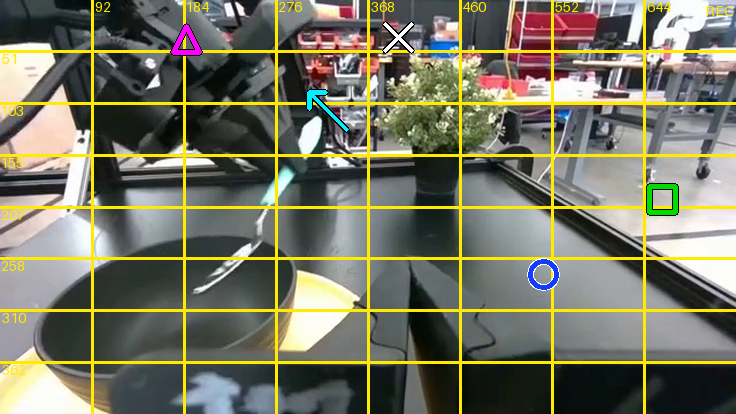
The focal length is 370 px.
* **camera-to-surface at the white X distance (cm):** 259.5
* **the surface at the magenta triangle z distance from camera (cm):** 23.8
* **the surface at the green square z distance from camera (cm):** 267.5
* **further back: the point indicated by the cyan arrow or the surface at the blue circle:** point indicated by the cyan arrow
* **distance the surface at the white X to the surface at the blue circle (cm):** 253.2
